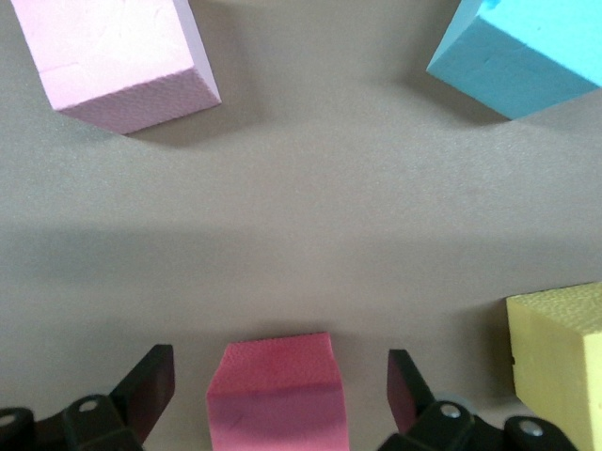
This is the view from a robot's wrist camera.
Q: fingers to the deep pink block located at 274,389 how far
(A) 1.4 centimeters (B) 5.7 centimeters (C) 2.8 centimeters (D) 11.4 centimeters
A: A
